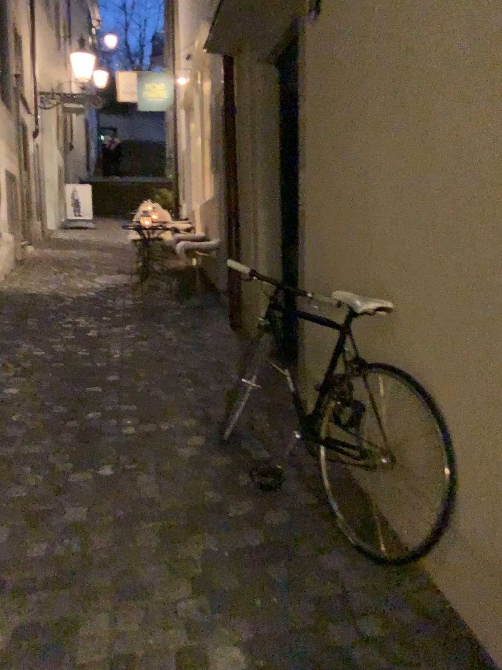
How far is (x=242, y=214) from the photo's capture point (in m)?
4.58

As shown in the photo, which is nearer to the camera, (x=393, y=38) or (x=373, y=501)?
(x=393, y=38)

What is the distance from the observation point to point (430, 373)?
192 cm

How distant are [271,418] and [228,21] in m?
2.72

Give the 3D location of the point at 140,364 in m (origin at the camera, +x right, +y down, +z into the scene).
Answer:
(-0.78, 0.21, 4.21)

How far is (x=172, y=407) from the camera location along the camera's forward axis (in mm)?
3448

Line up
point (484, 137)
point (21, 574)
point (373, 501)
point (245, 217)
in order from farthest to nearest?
1. point (245, 217)
2. point (373, 501)
3. point (21, 574)
4. point (484, 137)

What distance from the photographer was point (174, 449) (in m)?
2.91

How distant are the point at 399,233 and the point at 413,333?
1.18 feet

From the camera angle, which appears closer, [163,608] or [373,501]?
[163,608]

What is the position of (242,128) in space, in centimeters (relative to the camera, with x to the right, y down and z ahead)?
(-6, -153, 437)

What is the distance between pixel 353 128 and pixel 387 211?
52cm

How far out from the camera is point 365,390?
232 cm

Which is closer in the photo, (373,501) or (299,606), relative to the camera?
(299,606)

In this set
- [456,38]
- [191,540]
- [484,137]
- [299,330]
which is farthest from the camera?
[299,330]

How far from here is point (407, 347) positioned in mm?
2083

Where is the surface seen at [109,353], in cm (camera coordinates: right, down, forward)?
(-106, 14, 444)

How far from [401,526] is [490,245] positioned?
110 centimetres

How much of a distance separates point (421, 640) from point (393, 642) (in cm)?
8

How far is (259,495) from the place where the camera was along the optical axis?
8.14 feet

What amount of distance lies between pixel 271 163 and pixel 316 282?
1594 millimetres

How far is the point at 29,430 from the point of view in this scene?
3.10 meters

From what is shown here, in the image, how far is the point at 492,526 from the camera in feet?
5.28
